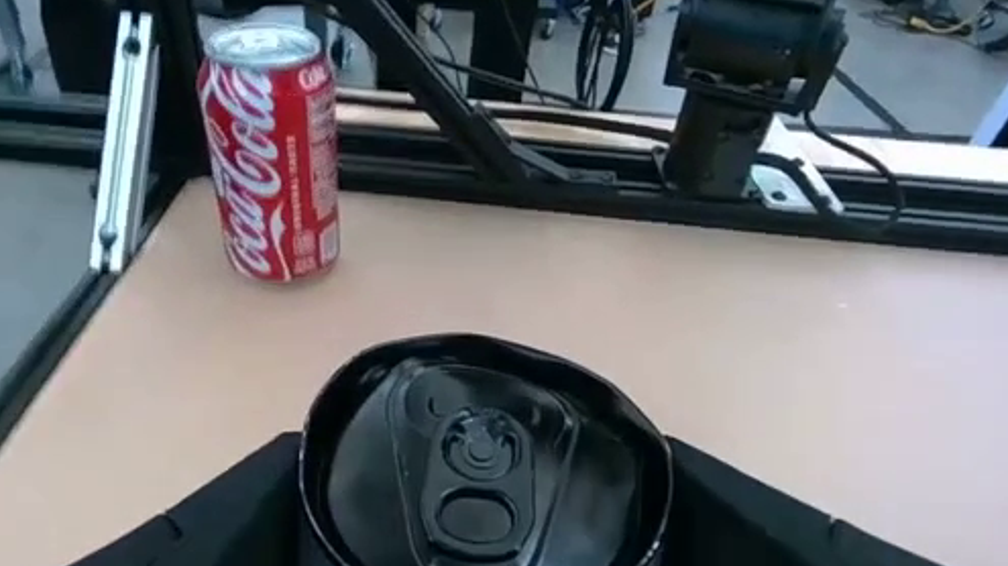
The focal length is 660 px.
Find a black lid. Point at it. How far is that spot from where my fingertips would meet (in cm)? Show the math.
Where the fingertips would meet: pixel (477, 464), depth ≈ 10.9 cm
Black lid: pixel (485, 473), depth ≈ 9.2 cm
Ahead = object depth − fingertip depth = 9.2 − 10.9 = -1.7 cm
Right of the fingertips ≈ 0.0 cm
Down from the fingertips ≈ -0.1 cm
Distance = √(ahead² + right² + down²) = √((-1.7)² + 0.0² + (-0.1)²) = 1.7 cm
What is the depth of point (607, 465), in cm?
9.5
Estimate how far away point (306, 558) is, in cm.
9.1
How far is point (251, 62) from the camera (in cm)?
29.9
